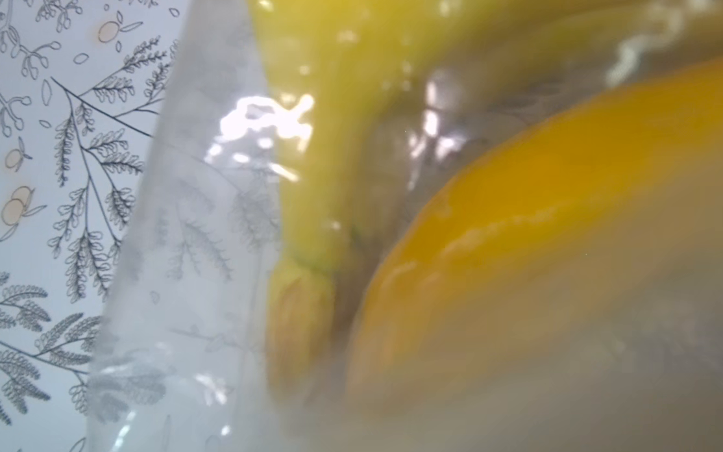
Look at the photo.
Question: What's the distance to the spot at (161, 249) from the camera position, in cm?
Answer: approx. 14.2 cm

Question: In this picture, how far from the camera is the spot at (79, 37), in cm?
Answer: approx. 18.4 cm

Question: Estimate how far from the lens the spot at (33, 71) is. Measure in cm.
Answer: approx. 18.6 cm

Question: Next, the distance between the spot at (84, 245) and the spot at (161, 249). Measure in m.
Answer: approx. 0.031 m

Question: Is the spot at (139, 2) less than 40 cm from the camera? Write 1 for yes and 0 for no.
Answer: 1

